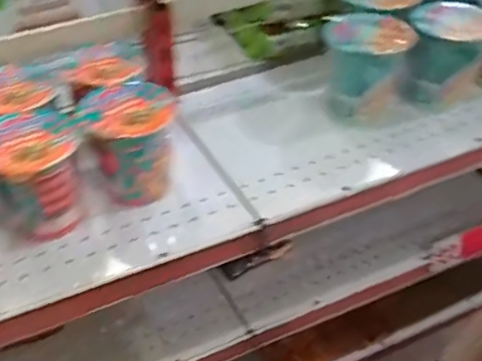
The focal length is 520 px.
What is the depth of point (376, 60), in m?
0.641
